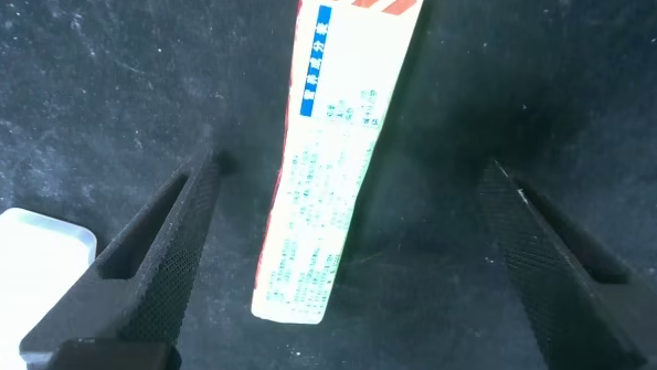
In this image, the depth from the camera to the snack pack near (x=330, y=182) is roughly 11 cm.
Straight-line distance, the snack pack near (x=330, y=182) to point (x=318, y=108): 2 cm.
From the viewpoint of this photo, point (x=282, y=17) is 10 cm away.
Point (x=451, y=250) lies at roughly 14 cm from the camera.
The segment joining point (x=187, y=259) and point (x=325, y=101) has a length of 6 cm.
